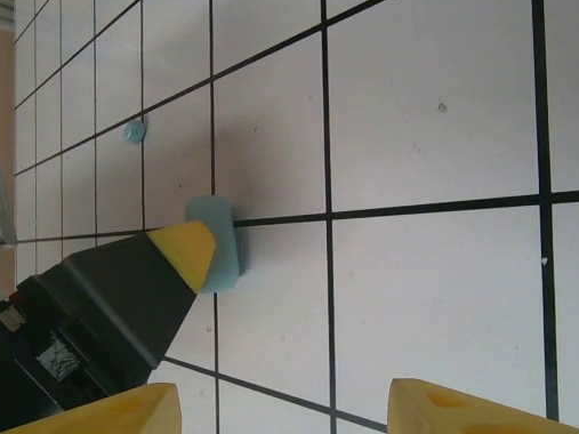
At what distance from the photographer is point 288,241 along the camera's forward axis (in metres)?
0.253

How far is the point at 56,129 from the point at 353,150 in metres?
0.443

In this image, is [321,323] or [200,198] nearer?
[321,323]

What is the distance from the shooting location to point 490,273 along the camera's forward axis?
175mm

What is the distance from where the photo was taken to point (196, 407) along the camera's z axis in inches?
12.27

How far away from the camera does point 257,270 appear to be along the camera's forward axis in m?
0.271

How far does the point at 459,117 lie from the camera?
0.613ft

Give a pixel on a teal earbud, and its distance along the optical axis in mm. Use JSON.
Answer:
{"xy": [135, 134], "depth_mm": 370}

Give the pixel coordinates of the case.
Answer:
(219, 258)

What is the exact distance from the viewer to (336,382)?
0.226 meters

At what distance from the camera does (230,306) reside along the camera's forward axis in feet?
0.948

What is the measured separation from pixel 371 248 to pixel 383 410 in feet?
0.247

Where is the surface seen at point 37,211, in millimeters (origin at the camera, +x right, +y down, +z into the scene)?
(-333, -7, 582)

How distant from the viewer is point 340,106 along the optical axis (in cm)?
23.1

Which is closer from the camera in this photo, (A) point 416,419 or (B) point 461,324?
(A) point 416,419

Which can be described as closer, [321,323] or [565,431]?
[565,431]

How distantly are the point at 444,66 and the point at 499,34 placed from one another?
2.3 cm

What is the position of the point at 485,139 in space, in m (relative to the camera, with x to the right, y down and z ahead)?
(0.076, -0.030, 0.179)

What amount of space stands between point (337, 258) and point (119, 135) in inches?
10.76
